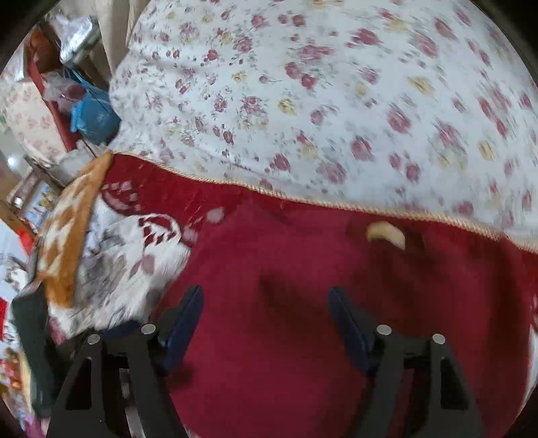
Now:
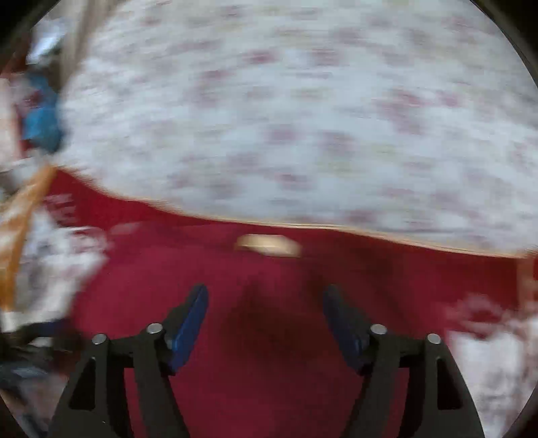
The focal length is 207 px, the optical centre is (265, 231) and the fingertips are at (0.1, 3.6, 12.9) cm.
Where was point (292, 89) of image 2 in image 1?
[400, 75]
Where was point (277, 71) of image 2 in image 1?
[384, 55]
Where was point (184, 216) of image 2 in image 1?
[289, 200]
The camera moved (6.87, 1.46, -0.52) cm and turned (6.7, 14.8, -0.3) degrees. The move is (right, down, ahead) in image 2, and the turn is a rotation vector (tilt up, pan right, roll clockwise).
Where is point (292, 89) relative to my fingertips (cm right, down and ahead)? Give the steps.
Match in image 1: (400, 75)
Lens distortion: too large to triangulate
Depth by eye ≈ 19.6 cm
Right of the camera ≈ 3.1 cm
Down from the camera ≈ -16.4 cm
From the fingertips = (right, down, depth) - fingertips = (3.1, -16.4, 19.6) - (0.1, 3.6, 12.9) = (3.0, -20.0, 6.7) cm
Between the fingers? no
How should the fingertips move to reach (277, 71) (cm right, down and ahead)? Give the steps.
Match in image 1: (384, 55)
Lens distortion: too large to triangulate
Depth by eye ≈ 19.2 cm
Right of the camera ≈ 1.4 cm
Down from the camera ≈ -19.0 cm
From the fingertips = (right, down, depth) - fingertips = (1.4, -19.0, 19.2) - (0.1, 3.6, 12.9) = (1.3, -22.6, 6.3) cm
Between the fingers? no
